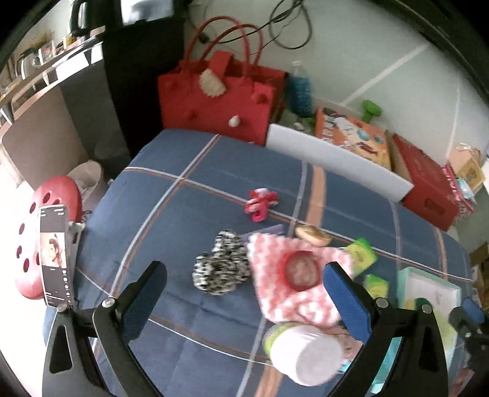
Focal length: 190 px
Q: Grasp planning: width of the black-and-white fuzzy scrunchie (m)?
A: 0.053 m.
Q: Tell me which of the white-lidded jar and the pink knitted cloth is more distant from the lens.
A: The pink knitted cloth.
Q: dist the black-and-white fuzzy scrunchie at (222, 267) to the red-and-white bow at (259, 203) (m)?
A: 0.111 m.
